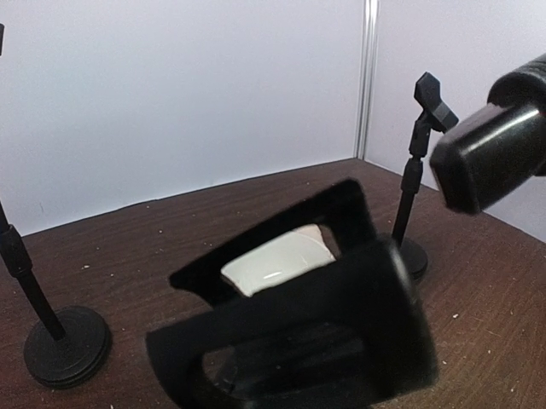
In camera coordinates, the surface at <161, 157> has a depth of 560mm.
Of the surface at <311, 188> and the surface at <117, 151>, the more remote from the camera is the surface at <311, 188>.
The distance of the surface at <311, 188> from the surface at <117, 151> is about 419mm.
